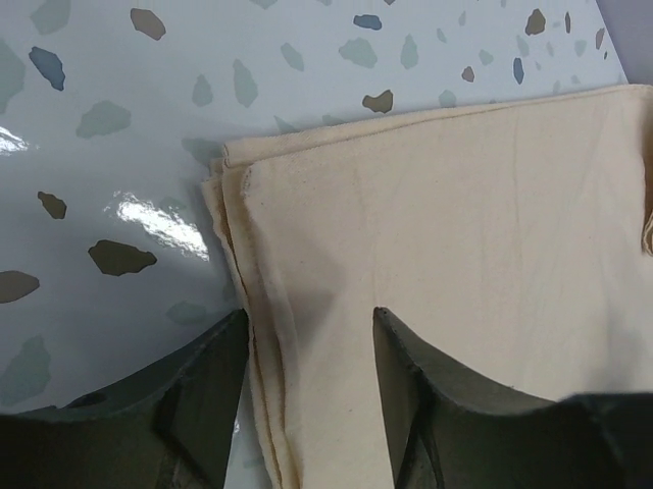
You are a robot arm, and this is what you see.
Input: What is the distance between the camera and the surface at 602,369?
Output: 0.38 m
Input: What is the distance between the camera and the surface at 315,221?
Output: 0.17 m
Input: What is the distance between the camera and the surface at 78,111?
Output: 0.11 m
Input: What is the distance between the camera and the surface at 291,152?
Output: 0.15 m
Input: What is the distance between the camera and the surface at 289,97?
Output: 0.15 m
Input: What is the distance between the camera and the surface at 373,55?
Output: 0.18 m
